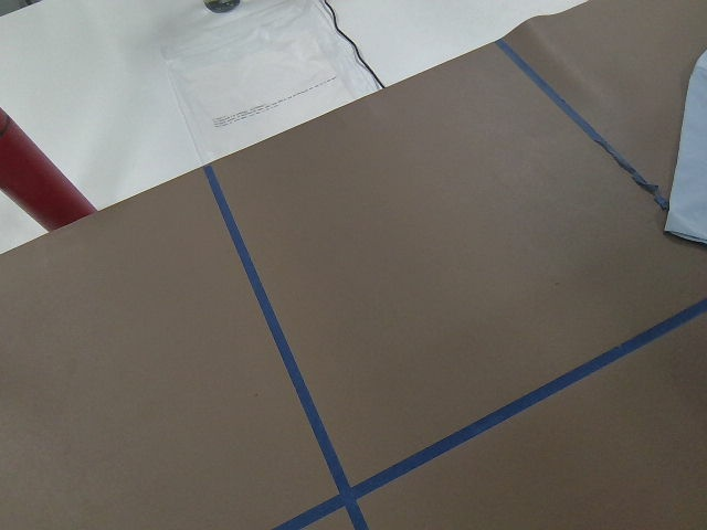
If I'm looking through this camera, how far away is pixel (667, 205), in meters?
The camera is 0.514 meters from pixel (667, 205).
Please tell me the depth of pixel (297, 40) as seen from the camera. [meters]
Its depth is about 0.861 meters.
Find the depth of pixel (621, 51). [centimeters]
It's 62.5 centimeters away.
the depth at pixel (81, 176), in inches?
30.4 inches from the camera.
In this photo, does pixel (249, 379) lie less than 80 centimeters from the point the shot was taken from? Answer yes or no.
Yes.
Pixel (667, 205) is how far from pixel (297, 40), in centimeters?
I'd say 62.4 centimeters.
